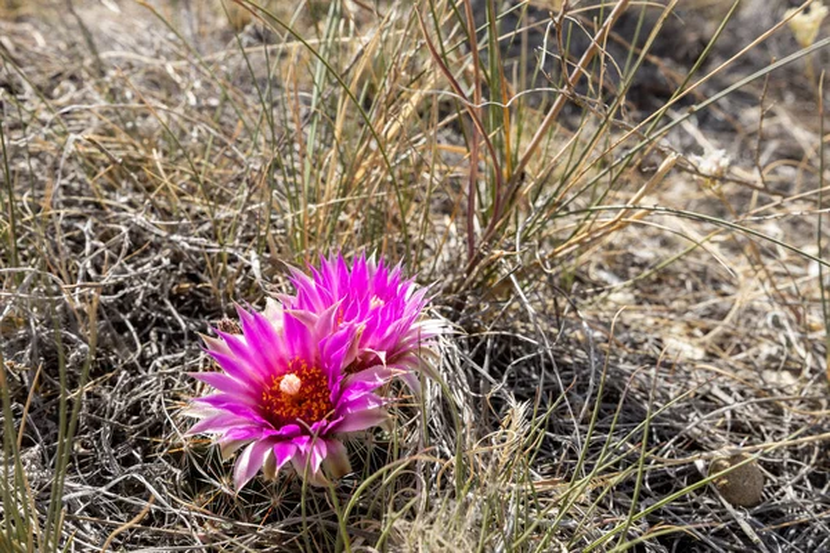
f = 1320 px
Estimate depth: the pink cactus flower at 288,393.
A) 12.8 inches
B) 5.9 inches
A)
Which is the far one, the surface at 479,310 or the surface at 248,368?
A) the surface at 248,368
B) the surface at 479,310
B)
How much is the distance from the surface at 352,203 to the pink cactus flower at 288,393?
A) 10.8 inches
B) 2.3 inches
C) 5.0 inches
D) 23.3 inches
C)
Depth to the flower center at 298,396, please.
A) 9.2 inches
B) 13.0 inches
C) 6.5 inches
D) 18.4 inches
B)
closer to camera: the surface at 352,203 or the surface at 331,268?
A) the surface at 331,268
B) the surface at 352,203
A)
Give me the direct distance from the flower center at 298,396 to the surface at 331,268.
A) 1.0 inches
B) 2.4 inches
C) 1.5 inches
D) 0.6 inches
C)
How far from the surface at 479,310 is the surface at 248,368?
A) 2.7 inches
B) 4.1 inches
B)
